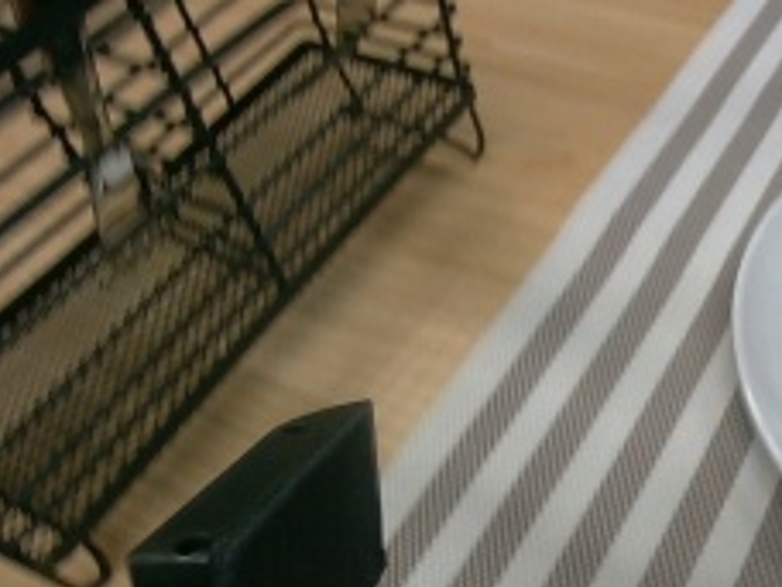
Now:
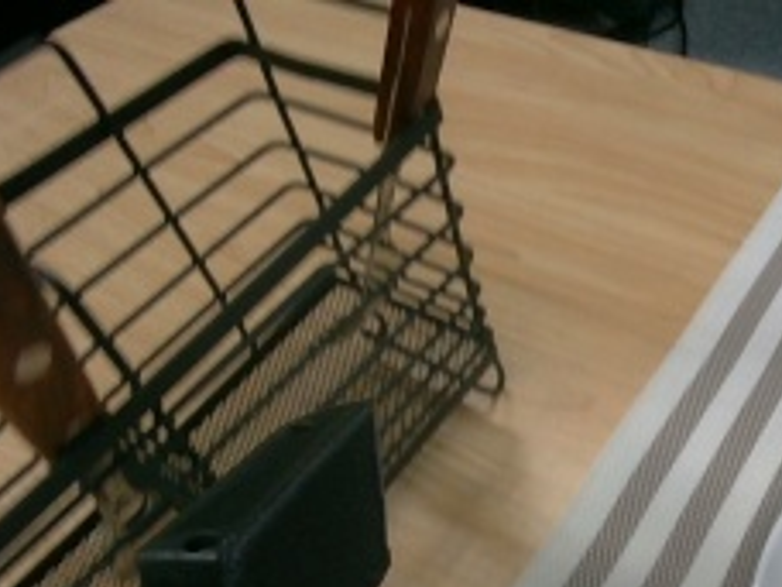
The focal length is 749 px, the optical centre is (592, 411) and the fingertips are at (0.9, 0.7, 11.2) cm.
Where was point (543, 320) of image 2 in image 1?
[519, 96]
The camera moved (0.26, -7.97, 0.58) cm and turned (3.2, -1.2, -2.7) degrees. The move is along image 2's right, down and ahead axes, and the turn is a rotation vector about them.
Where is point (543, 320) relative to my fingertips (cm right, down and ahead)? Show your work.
In image 1: (519, 96)
Lens distortion: small
Without the rotation = (519, 96) rotated by (-3.2, 1.2, 2.7) degrees = (550, 142)
Shift in y = 142 - 320 = -178 px
Pixels from centre = 142 - 411 = -269 px
Depth = (focal length × move down - pixels from centre × move ahead) / shift = (749 × (-7.97) - (-269) × 0.58) / (-178) = (-5969.53 - (-156.02)) / (-178) = -5813.51 / (-178) = 32.7 cm
Right of the camera = (x - centre x) × depth / focal length = (543 - 592) × 32.7 / 749 = -2.1 cm
Down from the camera = (y - centre y) × depth / focal length = (320 - 411) × 32.7 / 749 = -4.0 cm
Offset = (right, down, depth) - fingertips = (-2.1, -4.0, 32.7) - (0.9, 0.7, 11.2) = (-3.0, -4.7, 21.5) cm
Between the fingers? no
